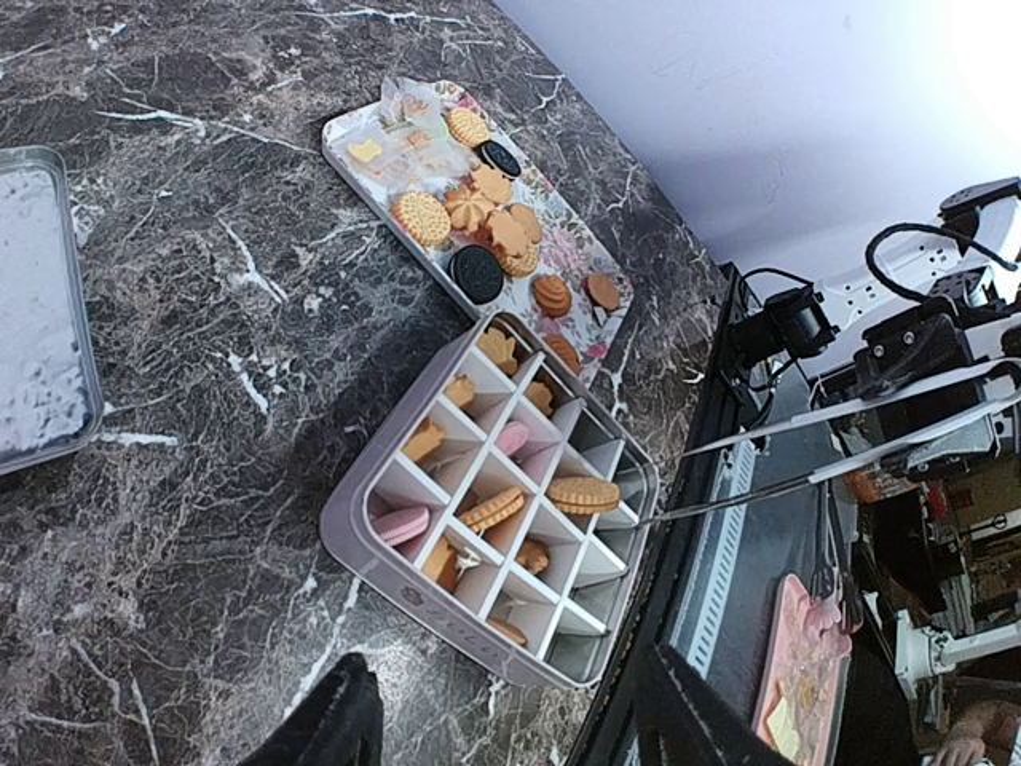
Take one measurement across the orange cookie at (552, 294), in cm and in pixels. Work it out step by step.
Real size ~ 3.8 cm
Edge pixels: (547, 276), (559, 316)
Size in the image = sqrt((559 - 547)**2 + (316 - 276)**2) = 42 px
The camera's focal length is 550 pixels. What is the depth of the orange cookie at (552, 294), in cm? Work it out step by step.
Depth = focal length * real size / size in the image = 550 * 3.8 / 42 = 49.8 cm
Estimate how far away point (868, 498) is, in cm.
87.0
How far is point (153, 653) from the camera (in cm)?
19.9
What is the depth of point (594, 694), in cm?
35.1
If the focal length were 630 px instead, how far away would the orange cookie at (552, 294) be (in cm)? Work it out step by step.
Depth = focal length * real size / size in the image = 630 * 3.8 / 42 = 57.0 cm
